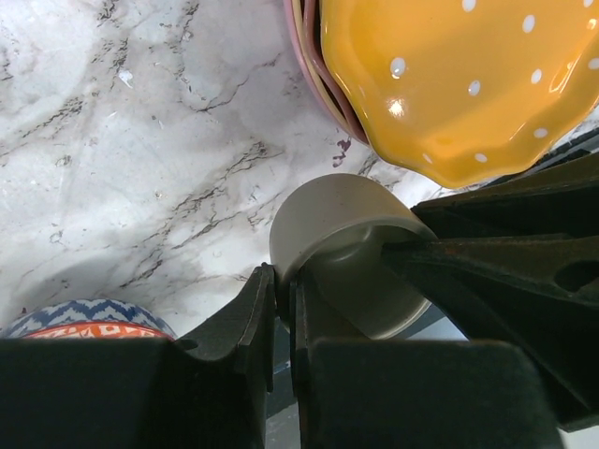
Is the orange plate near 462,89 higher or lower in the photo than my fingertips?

higher

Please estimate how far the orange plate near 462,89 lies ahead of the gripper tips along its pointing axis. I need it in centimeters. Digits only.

9.6

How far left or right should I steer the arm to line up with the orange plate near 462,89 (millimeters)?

90 to the right

